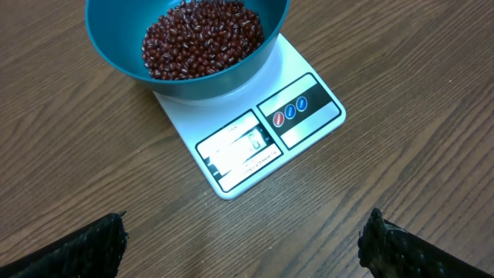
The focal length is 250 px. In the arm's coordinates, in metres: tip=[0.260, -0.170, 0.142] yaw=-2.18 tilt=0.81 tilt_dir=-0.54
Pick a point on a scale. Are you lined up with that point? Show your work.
Scale: pixel (248, 128)
Going straight down, the gripper lands at: (258, 230)
Offset right in the picture ≈ -0.010 m
Offset up in the picture ≈ 0.096 m
Picture right, in the arm's axes = (cos(yaw), sin(yaw)) = (cos(-2.18), sin(-2.18)) = (-0.572, -0.820)
Picture up, in the arm's axes = (-sin(yaw), cos(yaw)) = (0.820, -0.572)
Move = offset right × picture right + offset up × picture up = -0.010 × (-0.572, -0.820) + 0.096 × (0.820, -0.572) = (0.084, -0.047) m
New position = tip + move = (0.260, -0.170) + (0.084, -0.047) = (0.344, -0.217) m
Length of the move = √(0.084² + (-0.047)²) = 0.096 m
Lined up (within 0.02 m)? 0.096 ≥ 0.02, so no
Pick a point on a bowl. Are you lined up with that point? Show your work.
Bowl: pixel (119, 19)
Going straight down, the gripper lands at: (258, 230)
Offset right in the picture ≈ -0.128 m
Offset up in the picture ≈ 0.185 m
Picture right, in the arm's axes = (cos(yaw), sin(yaw)) = (cos(-2.18), sin(-2.18)) = (-0.572, -0.820)
Picture up, in the arm's axes = (-sin(yaw), cos(yaw)) = (0.820, -0.572)
Move = offset right × picture right + offset up × picture up = -0.128 × (-0.572, -0.820) + 0.185 × (0.820, -0.572) = (0.225, -0.001) m
New position = tip + move = (0.260, -0.170) + (0.225, -0.001) = (0.485, -0.171) m
Length of the move = √(0.225² + (-0.001)²) = 0.225 m
Lined up (within 0.02 m)? 0.225 ≥ 0.02, so no
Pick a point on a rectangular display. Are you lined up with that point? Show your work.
Rectangular display: pixel (239, 149)
Going straight down, the gripper lands at: (258, 230)
Offset right in the picture ≈ -0.018 m
Offset up in the picture ≈ 0.074 m
Picture right, in the arm's axes = (cos(yaw), sin(yaw)) = (cos(-2.18), sin(-2.18)) = (-0.572, -0.820)
Picture up, in the arm's axes = (-sin(yaw), cos(yaw)) = (0.820, -0.572)
Move = offset right × picture right + offset up × picture up = -0.018 × (-0.572, -0.820) + 0.074 × (0.820, -0.572) = (0.071, -0.028) m
New position = tip + move = (0.260, -0.170) + (0.071, -0.028) = (0.331, -0.198) m
Length of the move = √(0.071² + (-0.028)²) = 0.076 m
Lined up (within 0.02 m)? 0.076 ≥ 0.02, so no
